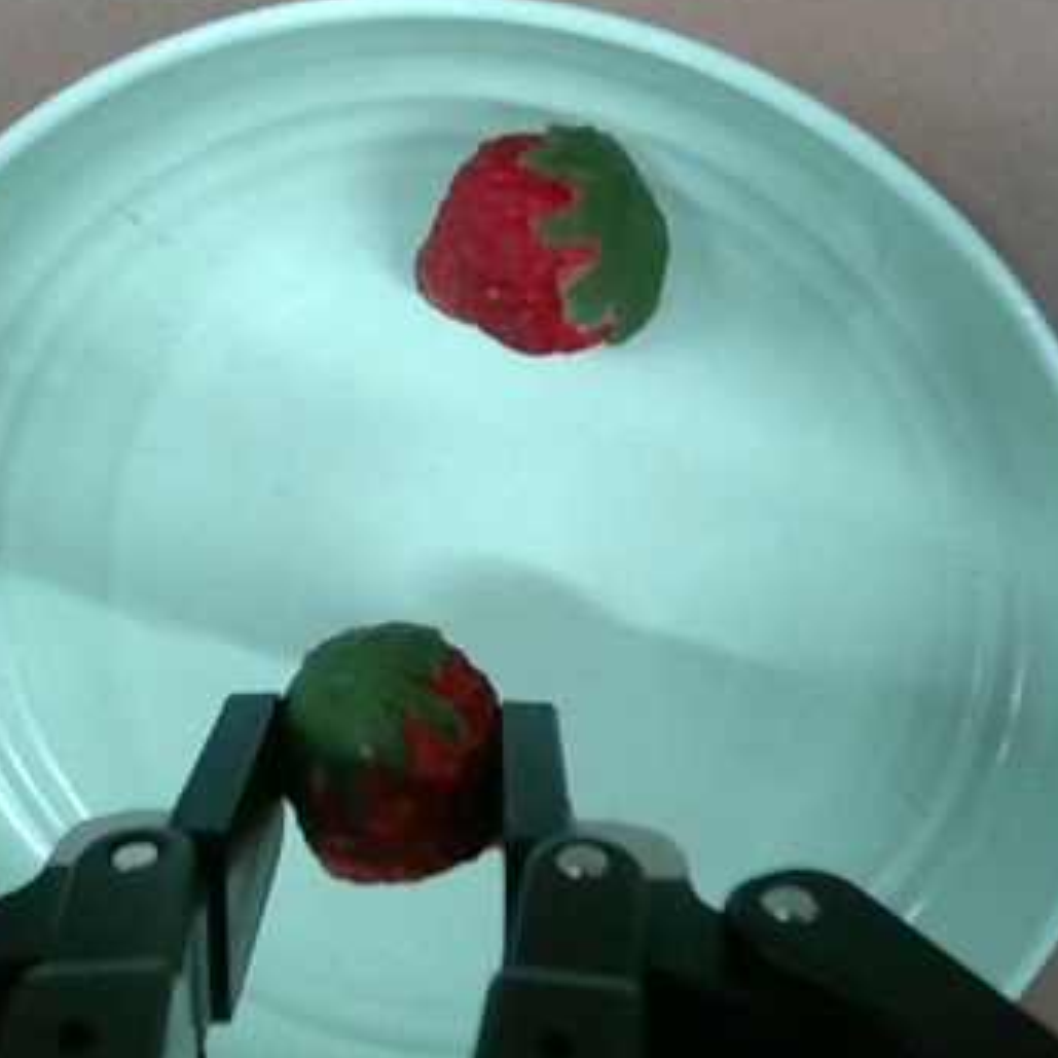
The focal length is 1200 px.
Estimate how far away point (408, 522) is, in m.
0.194
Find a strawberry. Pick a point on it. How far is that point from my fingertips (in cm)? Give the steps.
Where the fingertips would meet: at (388, 813), depth: about 16.4 cm
Strawberry: at (387, 710), depth: about 14.4 cm
Ahead = object depth - fingertip depth = 14.4 - 16.4 = -2.0 cm
Right of the fingertips: about 0.1 cm
Down from the fingertips: about -2.0 cm
Distance = sqrt(ahead^2 + right^2 + down^2) = sqrt((-2.0)^2 + 0.1^2 + (-2.0)^2) = 2.8 cm
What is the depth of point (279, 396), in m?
0.191
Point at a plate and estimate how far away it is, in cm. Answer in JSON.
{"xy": [155, 433], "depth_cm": 19.4}
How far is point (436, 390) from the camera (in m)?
0.187
